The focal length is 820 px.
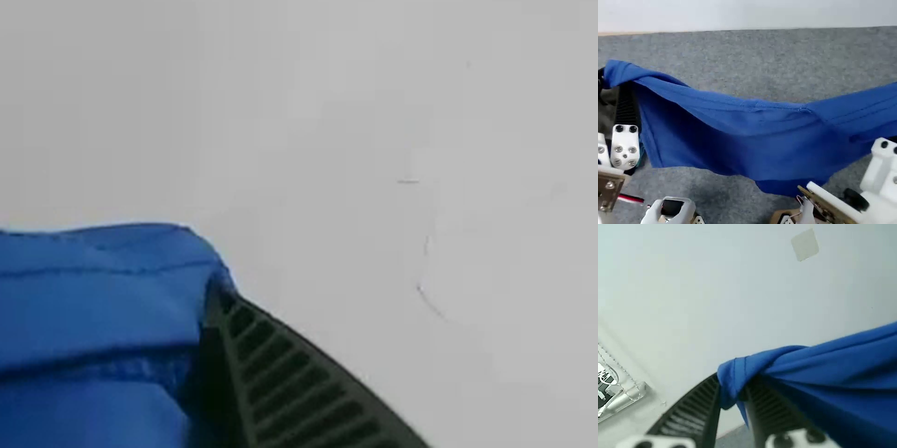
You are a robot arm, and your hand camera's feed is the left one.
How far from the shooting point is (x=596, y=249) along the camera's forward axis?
0.71 meters

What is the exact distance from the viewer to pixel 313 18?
61.3 centimetres

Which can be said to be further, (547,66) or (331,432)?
(547,66)

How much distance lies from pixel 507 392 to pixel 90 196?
1.232 feet

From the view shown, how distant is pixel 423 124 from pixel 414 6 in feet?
0.31

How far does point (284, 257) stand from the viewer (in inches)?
24.66

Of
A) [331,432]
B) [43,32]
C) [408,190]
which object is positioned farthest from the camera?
[408,190]

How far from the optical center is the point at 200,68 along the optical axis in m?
0.59

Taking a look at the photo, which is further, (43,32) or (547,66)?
(547,66)

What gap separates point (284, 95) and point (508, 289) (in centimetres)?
24.8

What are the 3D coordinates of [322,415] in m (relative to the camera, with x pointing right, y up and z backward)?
(0.003, -0.023, -0.102)

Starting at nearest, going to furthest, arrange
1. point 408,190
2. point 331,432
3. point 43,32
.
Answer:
point 331,432 → point 43,32 → point 408,190

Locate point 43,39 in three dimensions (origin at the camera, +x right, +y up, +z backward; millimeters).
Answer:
(-176, 127, -549)

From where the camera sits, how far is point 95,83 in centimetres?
56.4

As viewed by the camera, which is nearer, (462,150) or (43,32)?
(43,32)

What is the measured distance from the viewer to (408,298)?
0.66m

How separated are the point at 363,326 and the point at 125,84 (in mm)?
260

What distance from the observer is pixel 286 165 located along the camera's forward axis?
619 millimetres

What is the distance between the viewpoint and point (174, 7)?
1.891ft

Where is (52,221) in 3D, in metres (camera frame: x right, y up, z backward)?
(-0.172, 0.001, -0.566)

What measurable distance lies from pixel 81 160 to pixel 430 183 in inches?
10.72

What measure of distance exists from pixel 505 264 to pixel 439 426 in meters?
0.14

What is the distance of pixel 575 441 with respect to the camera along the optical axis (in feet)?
2.40
